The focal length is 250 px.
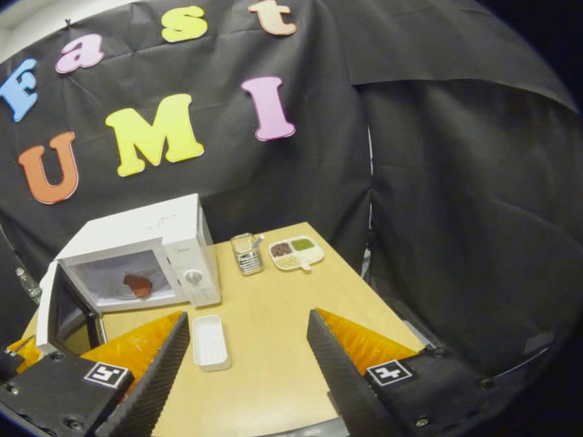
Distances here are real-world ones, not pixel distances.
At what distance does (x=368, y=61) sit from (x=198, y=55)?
0.717 meters

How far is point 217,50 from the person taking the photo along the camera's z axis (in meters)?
0.712

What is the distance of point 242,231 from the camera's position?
1021 mm

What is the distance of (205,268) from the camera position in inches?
20.38

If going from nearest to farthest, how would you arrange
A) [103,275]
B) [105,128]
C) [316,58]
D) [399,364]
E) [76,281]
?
[399,364] → [76,281] → [103,275] → [105,128] → [316,58]

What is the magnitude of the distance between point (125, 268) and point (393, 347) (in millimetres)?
796

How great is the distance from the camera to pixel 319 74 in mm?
872

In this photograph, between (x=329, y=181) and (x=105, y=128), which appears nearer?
(x=105, y=128)

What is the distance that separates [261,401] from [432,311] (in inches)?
45.08

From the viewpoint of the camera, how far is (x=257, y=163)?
3.058ft

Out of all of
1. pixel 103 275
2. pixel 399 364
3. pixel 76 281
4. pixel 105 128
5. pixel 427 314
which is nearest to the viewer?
pixel 399 364

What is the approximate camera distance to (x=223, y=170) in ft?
2.962

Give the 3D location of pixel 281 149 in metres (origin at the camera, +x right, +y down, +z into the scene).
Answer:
(-0.033, -0.325, 0.951)

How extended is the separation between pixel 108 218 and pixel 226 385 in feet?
2.201

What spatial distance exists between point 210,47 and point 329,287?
1.092 meters

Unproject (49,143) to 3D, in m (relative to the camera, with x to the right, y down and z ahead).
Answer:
(-0.948, -0.370, 0.535)

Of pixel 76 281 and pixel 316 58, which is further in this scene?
pixel 316 58

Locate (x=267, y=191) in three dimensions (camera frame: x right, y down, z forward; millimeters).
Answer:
(-100, -128, 996)

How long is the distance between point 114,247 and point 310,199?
82.5cm

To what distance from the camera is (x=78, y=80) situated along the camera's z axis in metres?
0.506

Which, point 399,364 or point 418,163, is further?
point 418,163

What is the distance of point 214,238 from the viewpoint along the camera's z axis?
987 millimetres

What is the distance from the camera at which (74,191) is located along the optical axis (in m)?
0.666
